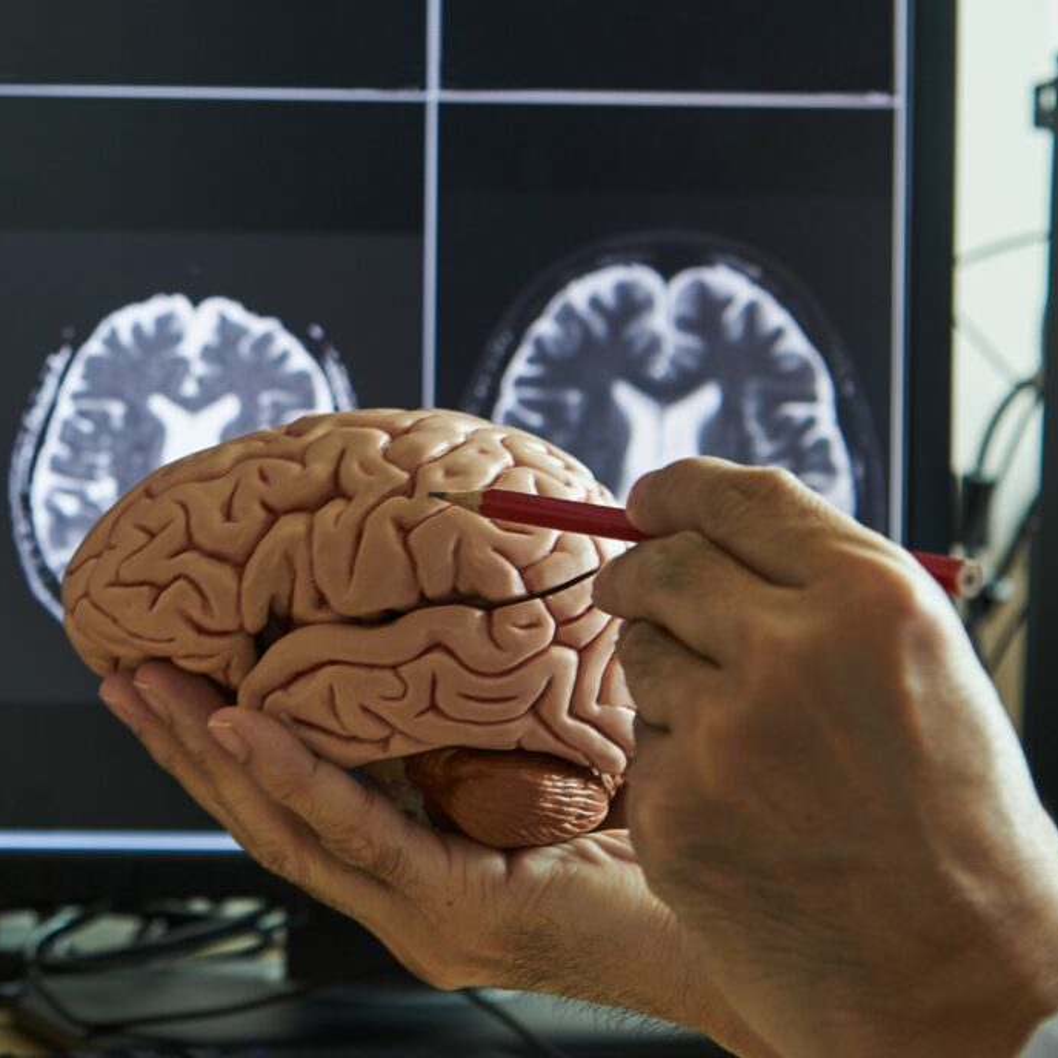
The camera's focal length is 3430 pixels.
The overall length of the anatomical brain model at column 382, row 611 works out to 6 in.
